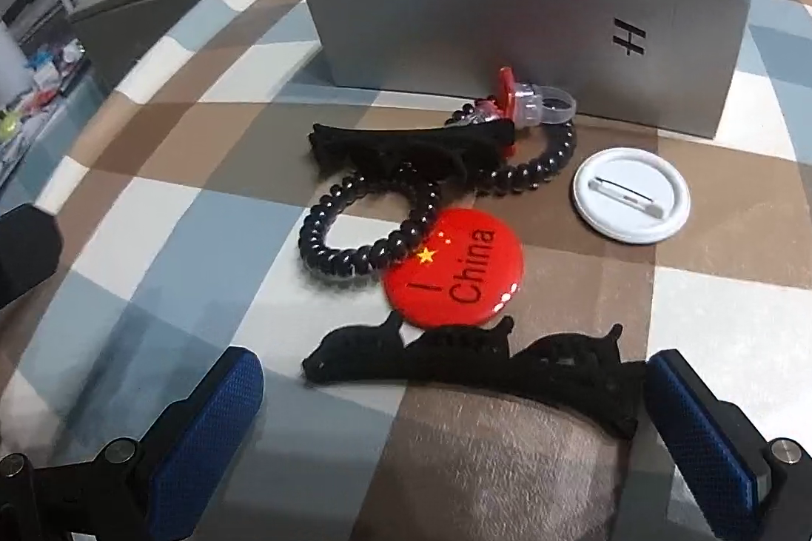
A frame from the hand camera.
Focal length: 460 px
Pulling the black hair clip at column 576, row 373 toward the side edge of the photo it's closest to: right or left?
Right.

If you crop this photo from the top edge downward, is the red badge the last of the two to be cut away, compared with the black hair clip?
No.

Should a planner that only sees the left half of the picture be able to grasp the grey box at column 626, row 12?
No.

